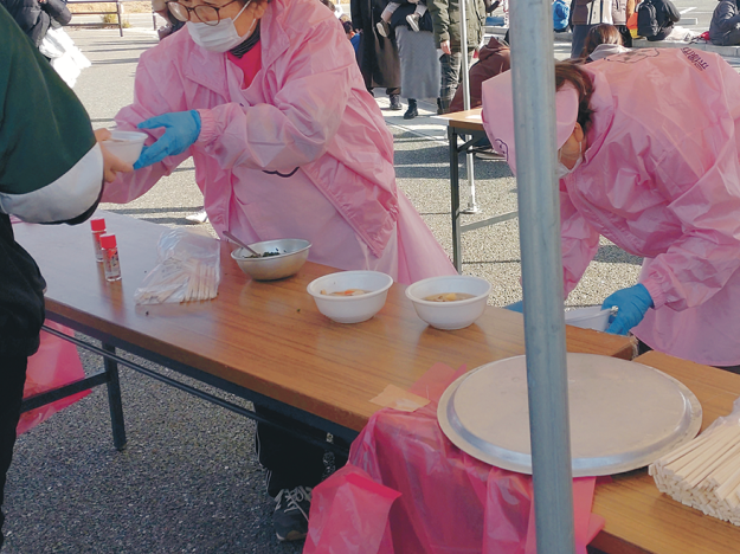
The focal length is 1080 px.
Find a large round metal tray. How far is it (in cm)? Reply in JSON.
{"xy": [597, 416], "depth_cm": 170.7}
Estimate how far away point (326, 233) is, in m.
2.81
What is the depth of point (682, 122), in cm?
215.3
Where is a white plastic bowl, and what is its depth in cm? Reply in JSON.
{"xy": [351, 303], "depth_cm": 222.4}
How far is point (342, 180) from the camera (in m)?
2.74
